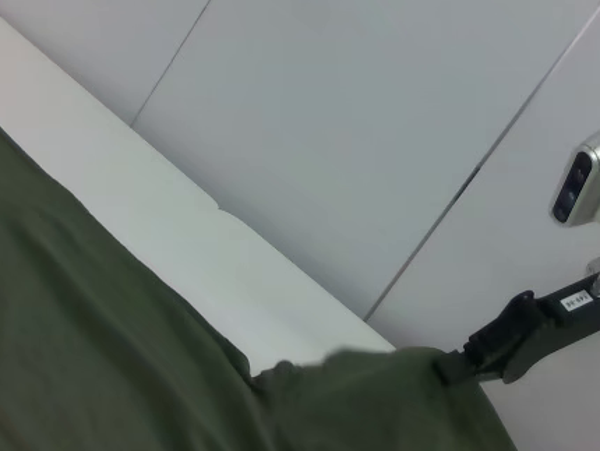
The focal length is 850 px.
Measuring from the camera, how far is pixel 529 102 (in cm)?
87.0

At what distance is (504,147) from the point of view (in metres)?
0.877

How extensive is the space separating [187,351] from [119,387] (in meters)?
0.084

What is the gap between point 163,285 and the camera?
604mm

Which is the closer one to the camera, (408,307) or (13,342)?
(13,342)

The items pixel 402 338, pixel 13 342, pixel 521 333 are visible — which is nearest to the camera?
pixel 13 342

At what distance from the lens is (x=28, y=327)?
0.451 meters

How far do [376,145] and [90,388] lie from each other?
54.8 centimetres

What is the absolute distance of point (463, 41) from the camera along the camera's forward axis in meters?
0.890

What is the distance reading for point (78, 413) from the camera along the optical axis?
0.410 m

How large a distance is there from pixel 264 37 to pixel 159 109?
0.514 feet

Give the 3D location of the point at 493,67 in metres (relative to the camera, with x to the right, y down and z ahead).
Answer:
(0.197, -0.162, 0.880)

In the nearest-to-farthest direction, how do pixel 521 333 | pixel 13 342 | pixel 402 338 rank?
pixel 13 342 → pixel 521 333 → pixel 402 338

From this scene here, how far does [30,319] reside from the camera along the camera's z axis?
0.458m

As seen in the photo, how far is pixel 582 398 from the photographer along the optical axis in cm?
84.8

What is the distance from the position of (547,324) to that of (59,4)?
74.7cm

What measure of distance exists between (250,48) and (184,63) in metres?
0.086

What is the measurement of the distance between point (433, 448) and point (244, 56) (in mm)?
534

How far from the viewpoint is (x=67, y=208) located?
63.3 centimetres

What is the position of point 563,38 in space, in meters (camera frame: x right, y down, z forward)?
(0.259, -0.185, 0.857)

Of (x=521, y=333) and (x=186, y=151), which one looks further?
(x=186, y=151)

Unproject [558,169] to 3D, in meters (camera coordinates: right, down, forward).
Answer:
(0.255, -0.056, 0.860)

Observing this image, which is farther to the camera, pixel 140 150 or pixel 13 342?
pixel 140 150
